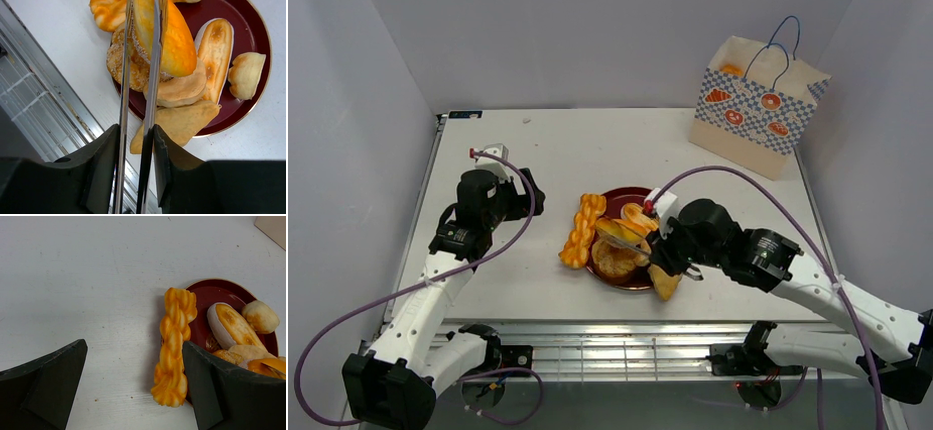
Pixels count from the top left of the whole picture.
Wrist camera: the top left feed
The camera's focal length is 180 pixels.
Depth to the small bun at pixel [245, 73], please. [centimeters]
Estimated at 28 cm.
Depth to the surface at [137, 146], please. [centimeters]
About 29 cm from the camera.
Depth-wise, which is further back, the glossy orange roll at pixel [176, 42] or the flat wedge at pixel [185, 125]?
the flat wedge
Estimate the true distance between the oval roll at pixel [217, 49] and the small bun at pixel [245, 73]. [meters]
Approximately 0.06 m.
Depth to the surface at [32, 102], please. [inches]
Depth: 14 in.
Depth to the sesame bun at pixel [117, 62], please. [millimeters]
The sesame bun at pixel [117, 62] sits about 265 mm away.
